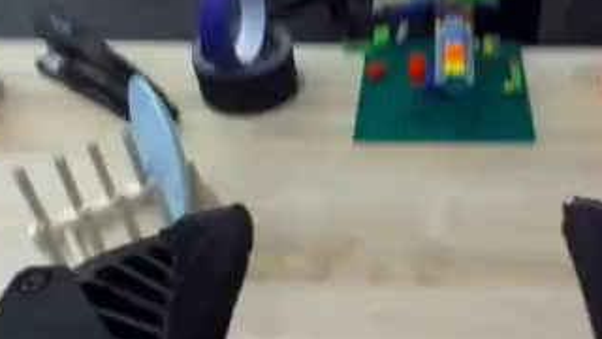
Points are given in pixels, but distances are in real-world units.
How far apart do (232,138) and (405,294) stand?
0.234m

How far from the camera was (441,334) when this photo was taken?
0.449 meters

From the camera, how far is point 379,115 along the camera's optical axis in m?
0.628

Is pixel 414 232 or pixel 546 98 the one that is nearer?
pixel 414 232

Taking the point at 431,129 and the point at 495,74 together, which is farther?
the point at 495,74

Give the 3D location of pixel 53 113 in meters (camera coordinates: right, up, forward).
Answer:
(-0.229, 0.053, 0.689)

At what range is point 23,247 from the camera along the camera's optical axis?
560mm

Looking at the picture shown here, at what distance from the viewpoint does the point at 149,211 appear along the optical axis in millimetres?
571

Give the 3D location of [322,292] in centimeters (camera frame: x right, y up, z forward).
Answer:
(1.6, -8.7, 48.8)

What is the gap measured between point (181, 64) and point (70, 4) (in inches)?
87.83

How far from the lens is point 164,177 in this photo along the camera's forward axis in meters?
0.501

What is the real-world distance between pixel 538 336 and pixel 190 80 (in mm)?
427

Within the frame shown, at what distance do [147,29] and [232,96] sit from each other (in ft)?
6.652

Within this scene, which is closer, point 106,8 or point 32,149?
point 32,149

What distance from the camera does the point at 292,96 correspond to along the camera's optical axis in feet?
2.191

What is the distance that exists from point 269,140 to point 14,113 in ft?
0.828

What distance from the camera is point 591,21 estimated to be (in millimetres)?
2183

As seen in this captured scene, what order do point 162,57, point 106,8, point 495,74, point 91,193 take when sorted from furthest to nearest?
point 106,8 > point 162,57 > point 495,74 > point 91,193

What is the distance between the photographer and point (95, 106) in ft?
2.273

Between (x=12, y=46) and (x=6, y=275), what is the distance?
1.107ft

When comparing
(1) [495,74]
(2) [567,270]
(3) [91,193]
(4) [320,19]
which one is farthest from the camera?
(4) [320,19]

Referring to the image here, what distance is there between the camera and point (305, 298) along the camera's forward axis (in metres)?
0.486

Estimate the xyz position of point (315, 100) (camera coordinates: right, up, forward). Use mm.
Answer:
(14, 65, 659)
